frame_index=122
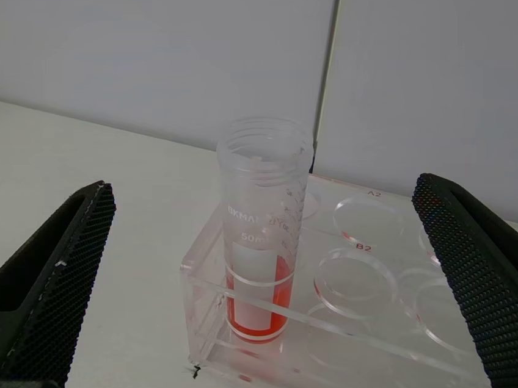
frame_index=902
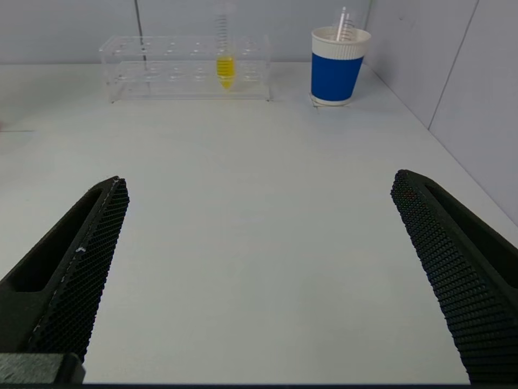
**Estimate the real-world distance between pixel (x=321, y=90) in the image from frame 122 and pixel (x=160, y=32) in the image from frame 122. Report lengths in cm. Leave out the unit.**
12.5

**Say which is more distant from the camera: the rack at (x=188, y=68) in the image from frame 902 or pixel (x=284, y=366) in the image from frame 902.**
rack at (x=188, y=68) in the image from frame 902

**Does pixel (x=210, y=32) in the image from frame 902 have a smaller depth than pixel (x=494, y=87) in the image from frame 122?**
no

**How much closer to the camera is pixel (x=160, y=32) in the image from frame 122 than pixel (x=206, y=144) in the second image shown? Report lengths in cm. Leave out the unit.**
12.7

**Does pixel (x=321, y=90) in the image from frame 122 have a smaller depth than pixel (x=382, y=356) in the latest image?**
no

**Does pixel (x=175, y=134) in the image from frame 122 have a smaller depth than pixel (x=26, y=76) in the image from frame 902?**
yes

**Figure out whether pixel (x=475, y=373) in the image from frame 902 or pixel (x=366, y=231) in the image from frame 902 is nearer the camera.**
pixel (x=475, y=373) in the image from frame 902

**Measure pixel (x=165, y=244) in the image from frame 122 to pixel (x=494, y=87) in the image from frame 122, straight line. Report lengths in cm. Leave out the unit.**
22.1

